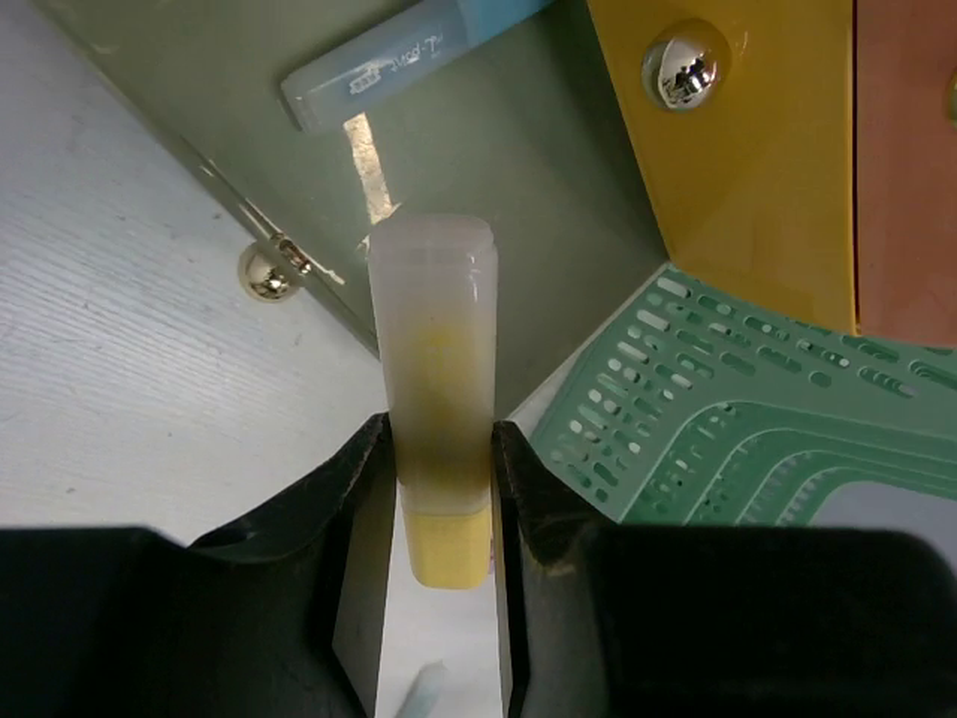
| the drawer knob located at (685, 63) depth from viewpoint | 15.4 cm. |
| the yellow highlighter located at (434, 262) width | 2.2 cm. |
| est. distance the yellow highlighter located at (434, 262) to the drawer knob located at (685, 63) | 10.0 cm. |
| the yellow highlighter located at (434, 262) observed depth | 10.8 cm. |
